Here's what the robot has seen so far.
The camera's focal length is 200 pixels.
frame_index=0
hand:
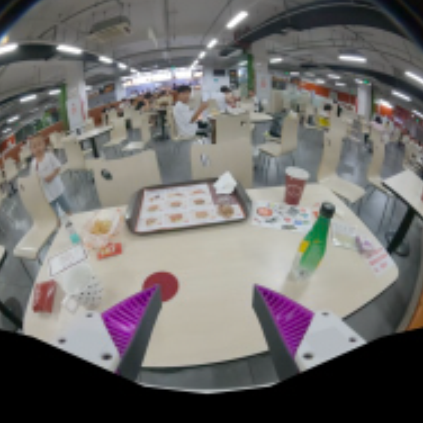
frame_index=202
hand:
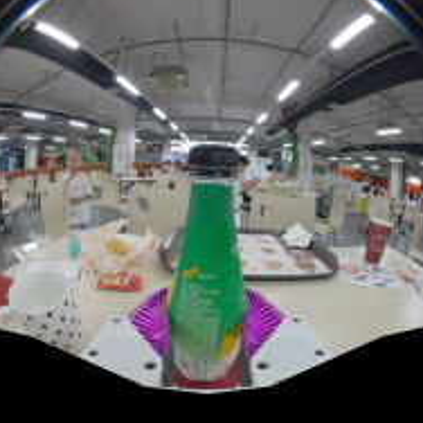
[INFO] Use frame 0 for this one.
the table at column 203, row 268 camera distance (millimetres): 483
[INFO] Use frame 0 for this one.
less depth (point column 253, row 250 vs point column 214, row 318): point column 214, row 318
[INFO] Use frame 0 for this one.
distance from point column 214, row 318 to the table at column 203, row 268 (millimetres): 140
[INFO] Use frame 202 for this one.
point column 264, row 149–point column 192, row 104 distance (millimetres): 3269
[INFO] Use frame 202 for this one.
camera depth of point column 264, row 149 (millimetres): 7130
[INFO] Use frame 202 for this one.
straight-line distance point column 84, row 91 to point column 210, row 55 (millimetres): 3486
